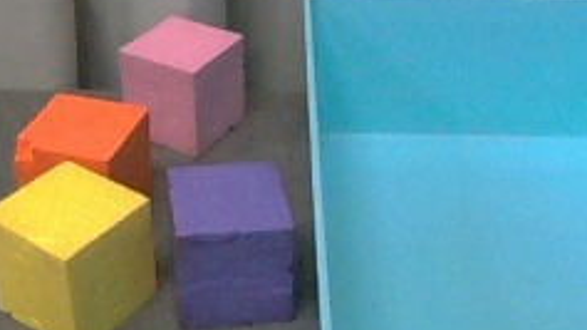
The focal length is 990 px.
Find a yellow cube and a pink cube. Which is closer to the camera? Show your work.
Yellow cube: pixel (70, 244), depth ≈ 46.3 cm
Pink cube: pixel (179, 65), depth ≈ 62.9 cm
Comparison: 46.3 < 62.9
Closer: yellow cube
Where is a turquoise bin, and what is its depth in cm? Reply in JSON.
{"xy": [565, 189], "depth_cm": 60.5}
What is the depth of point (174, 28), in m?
0.672
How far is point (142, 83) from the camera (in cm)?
64.9
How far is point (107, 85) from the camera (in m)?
0.762
